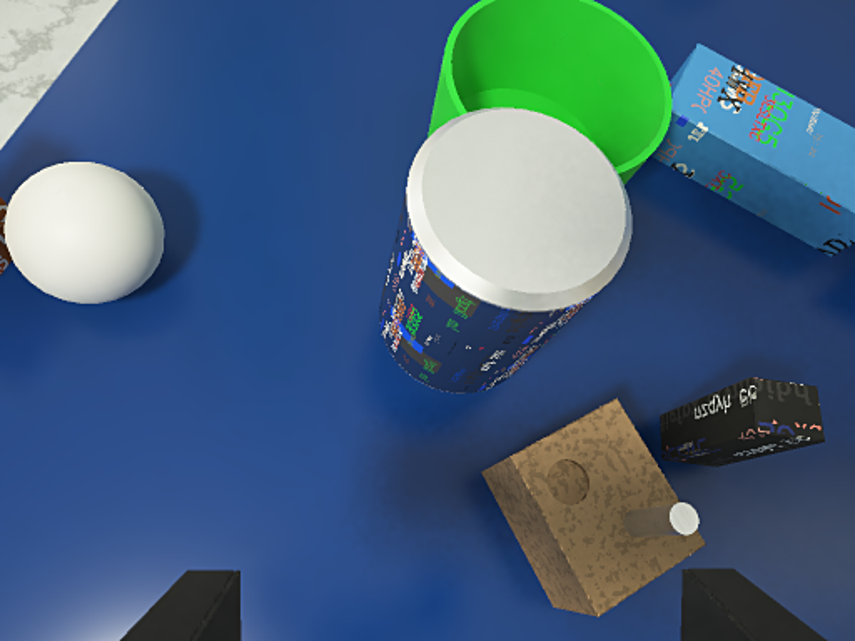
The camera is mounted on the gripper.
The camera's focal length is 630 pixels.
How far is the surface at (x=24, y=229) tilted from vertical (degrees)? 52
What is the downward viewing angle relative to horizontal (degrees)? 67
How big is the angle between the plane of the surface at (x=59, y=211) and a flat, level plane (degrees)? 11
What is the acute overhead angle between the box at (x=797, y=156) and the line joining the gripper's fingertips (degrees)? 29
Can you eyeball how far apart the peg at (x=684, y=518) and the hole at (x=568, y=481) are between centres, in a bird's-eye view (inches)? 1.1
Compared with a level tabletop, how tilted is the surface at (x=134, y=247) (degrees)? 64
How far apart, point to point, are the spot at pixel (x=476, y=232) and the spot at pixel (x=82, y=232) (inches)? 5.8
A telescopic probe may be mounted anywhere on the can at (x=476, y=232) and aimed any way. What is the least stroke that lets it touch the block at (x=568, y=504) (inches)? 1.2
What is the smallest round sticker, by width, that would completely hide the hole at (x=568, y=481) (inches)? 0.6
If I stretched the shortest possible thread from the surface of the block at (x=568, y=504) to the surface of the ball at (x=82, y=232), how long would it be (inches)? 6.3
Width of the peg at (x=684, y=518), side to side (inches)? 0.4
